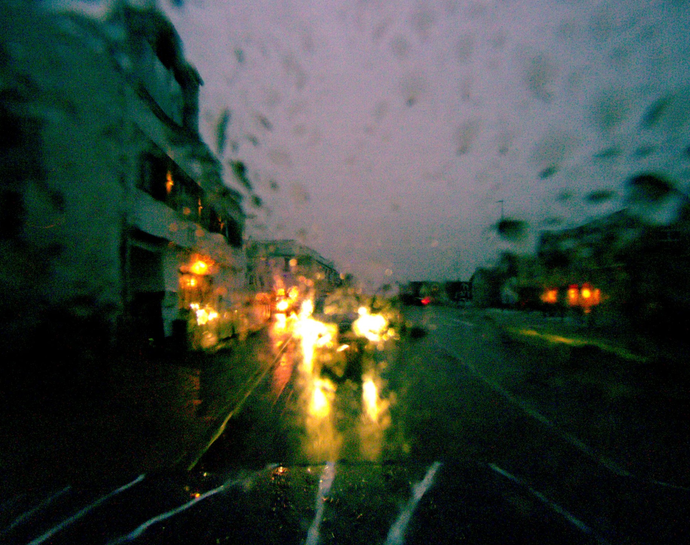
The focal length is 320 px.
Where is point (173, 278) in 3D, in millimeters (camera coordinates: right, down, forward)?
(-6000, 210, 10804)

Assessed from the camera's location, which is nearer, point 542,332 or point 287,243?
point 542,332

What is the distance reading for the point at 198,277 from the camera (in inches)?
520

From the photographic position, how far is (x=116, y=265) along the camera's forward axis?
303 inches

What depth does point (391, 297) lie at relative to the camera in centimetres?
3459

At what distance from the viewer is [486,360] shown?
26.0ft

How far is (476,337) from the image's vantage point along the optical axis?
482 inches

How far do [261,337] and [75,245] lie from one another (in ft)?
24.4

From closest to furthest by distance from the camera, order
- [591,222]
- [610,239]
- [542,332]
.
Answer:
[542,332] < [610,239] < [591,222]

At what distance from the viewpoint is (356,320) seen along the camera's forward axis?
8.53m

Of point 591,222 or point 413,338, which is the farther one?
point 591,222

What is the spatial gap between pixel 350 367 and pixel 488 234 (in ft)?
68.0

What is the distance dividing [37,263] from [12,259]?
0.67 m

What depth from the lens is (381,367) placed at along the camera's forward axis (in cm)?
741

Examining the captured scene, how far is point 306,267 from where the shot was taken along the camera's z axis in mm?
58042

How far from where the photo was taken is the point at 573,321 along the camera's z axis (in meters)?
14.0

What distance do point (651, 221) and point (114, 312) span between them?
46.7 metres

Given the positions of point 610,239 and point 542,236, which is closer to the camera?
point 610,239

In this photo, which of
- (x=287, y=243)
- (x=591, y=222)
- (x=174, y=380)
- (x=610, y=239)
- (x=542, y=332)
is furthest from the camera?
(x=287, y=243)

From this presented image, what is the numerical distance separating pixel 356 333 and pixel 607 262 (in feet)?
126

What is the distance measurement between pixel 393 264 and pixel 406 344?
385cm

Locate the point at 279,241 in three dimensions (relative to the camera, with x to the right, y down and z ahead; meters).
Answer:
(-12.67, -5.79, 60.56)

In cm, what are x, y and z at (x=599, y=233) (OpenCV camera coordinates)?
(3081, -460, 4037)
